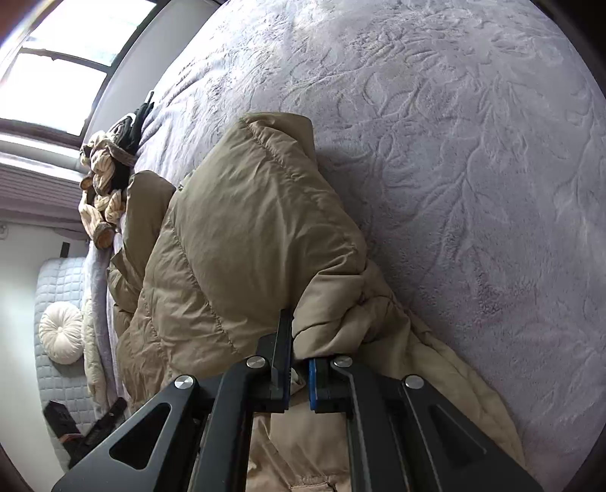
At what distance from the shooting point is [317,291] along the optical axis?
95 millimetres

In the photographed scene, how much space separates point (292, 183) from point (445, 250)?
0.082m

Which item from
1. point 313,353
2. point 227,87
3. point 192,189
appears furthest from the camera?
point 227,87

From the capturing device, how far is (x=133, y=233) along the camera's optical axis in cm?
24.0

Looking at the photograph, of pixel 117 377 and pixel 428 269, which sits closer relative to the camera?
pixel 428 269

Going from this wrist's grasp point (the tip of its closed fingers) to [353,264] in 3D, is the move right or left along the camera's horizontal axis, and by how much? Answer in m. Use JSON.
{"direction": "right", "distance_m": 0.022}

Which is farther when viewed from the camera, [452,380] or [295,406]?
[295,406]

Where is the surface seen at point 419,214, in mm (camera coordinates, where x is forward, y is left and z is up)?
(109, -63, 22)

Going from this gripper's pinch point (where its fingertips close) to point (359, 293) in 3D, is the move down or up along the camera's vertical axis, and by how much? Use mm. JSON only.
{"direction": "up", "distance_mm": 22}

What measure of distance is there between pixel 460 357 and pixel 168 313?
0.198m

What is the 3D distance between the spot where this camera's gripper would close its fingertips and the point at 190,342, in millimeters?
84

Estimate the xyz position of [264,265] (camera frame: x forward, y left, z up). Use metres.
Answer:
(0.110, 0.016, -0.004)

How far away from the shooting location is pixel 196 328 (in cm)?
14.5

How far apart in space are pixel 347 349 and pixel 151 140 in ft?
2.399

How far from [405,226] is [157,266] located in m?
0.187

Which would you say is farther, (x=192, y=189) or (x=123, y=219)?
(x=123, y=219)

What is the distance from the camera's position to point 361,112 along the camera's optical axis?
137 mm

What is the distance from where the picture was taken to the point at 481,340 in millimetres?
79

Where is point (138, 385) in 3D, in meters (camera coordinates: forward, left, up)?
(0.199, 0.189, -0.153)

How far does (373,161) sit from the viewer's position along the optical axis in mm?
128

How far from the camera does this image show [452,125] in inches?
3.80

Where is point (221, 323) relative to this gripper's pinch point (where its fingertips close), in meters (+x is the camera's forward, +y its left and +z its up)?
(0.006, 0.048, -0.004)

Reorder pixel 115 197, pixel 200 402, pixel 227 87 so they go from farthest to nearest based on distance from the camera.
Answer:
pixel 115 197
pixel 227 87
pixel 200 402

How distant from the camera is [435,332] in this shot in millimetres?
93

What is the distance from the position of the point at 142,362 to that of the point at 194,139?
1.063 feet

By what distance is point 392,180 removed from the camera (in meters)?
0.120

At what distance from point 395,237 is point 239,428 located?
10.9cm
